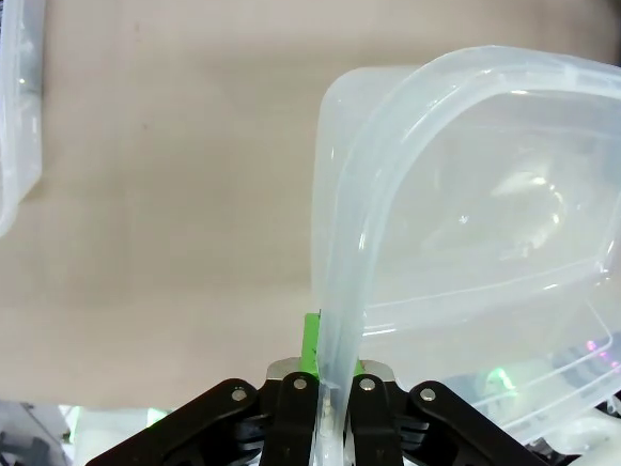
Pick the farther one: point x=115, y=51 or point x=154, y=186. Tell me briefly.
Point x=154, y=186, it's more distant.
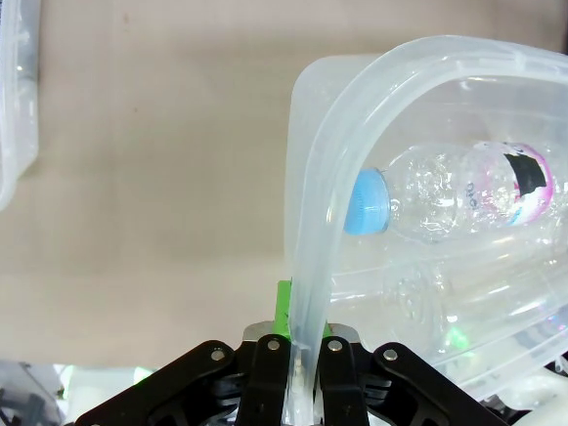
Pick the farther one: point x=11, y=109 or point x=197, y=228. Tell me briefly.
Point x=197, y=228, it's more distant.
